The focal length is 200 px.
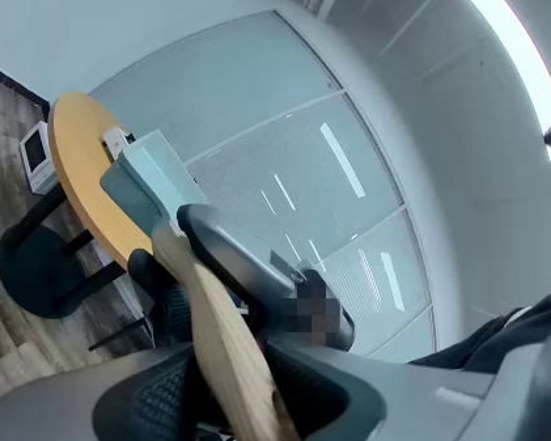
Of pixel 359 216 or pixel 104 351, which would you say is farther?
pixel 359 216

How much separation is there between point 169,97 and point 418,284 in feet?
8.655

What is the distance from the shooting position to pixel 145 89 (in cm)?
120.6

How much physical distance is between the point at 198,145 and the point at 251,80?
0.676m

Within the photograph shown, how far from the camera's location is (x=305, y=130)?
1451 mm

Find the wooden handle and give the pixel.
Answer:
(236, 360)

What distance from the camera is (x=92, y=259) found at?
997 millimetres

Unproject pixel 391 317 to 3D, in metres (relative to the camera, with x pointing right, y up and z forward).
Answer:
(1.091, -0.846, 1.571)

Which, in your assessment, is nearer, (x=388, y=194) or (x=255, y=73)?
(x=255, y=73)

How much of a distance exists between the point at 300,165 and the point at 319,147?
0.222 m

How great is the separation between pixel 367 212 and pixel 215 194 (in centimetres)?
115.4

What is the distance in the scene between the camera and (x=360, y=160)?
153.5cm

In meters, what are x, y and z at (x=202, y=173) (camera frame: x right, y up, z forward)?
(-0.492, 0.332, 1.286)

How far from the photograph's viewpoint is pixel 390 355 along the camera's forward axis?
1568mm

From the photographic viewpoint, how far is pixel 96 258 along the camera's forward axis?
1.039 meters

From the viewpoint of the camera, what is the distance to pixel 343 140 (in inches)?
59.53

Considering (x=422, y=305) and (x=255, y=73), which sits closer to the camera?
(x=255, y=73)

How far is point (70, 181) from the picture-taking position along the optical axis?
27.6 centimetres
